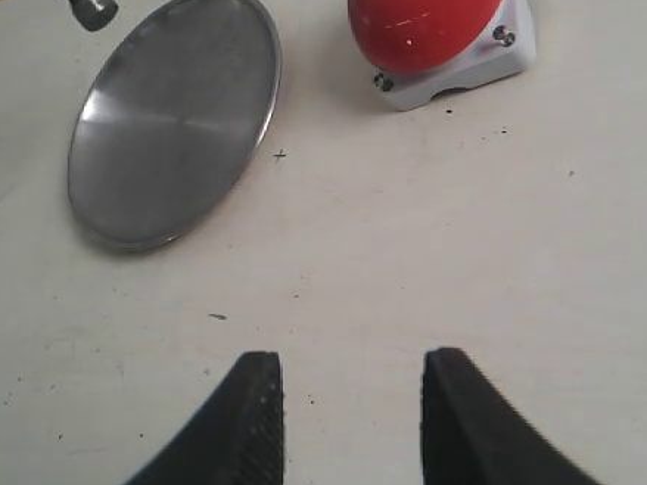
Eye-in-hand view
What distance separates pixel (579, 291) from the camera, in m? 0.323
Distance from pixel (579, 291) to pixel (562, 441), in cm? 6.5
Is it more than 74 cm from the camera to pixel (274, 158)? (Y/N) N.
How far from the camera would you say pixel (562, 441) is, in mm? 308
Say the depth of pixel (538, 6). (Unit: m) 0.384
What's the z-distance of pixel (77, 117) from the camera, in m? 0.582
